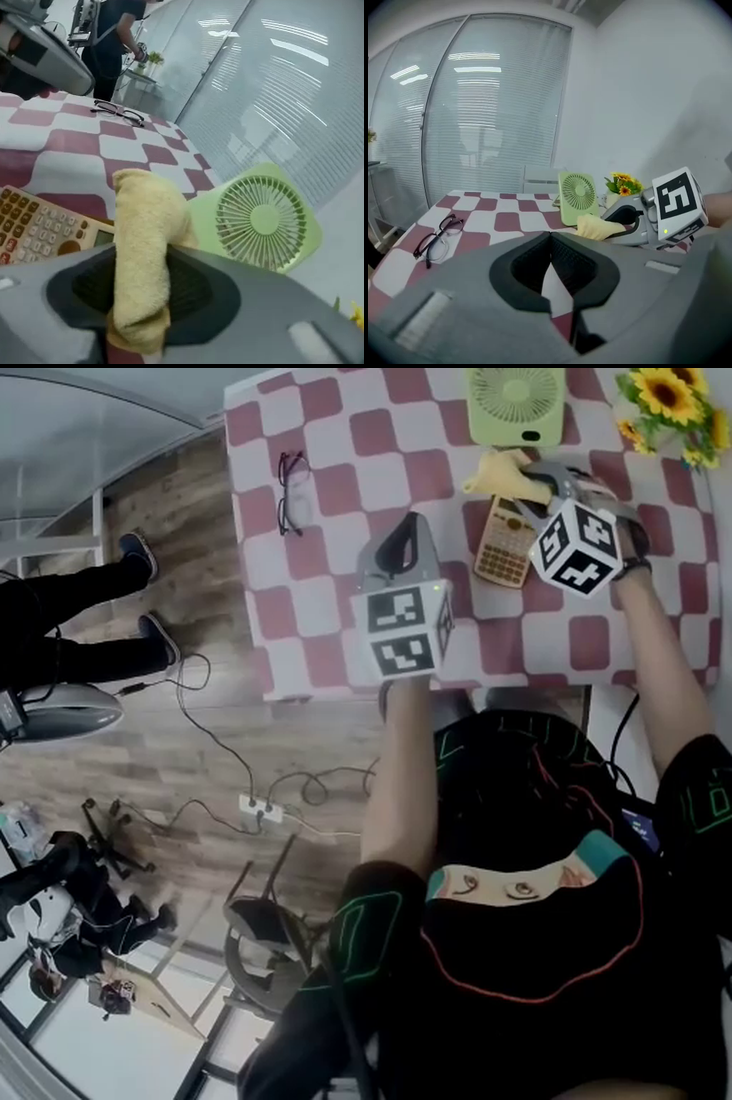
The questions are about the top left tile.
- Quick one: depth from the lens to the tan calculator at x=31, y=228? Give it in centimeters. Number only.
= 5.9
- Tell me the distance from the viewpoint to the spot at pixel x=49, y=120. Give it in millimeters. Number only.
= 150
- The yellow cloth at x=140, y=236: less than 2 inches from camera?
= no
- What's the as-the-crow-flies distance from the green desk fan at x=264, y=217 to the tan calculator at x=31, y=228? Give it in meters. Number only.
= 0.230
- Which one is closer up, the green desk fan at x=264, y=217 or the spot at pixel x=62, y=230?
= spot at pixel x=62, y=230
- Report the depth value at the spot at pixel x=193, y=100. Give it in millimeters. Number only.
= 1010
